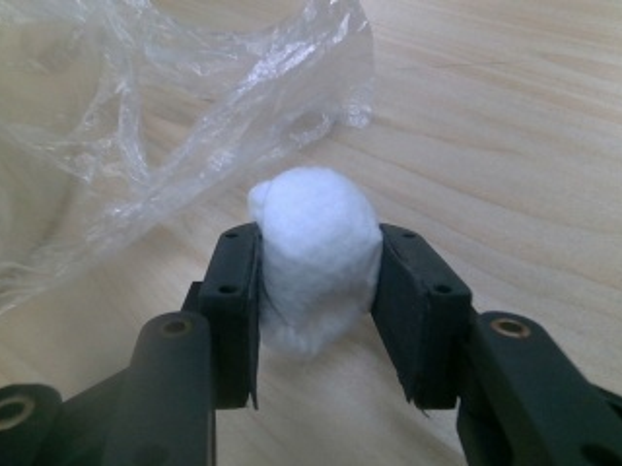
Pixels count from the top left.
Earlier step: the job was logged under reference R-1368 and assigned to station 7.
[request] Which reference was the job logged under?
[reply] The job was logged under reference R-1368.
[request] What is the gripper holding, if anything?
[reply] a white cotton ball
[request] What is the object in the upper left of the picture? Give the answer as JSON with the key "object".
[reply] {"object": "clear plastic bag"}
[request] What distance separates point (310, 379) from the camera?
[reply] 11.9 centimeters.
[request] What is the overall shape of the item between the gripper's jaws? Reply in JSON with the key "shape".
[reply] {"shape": "rounded"}
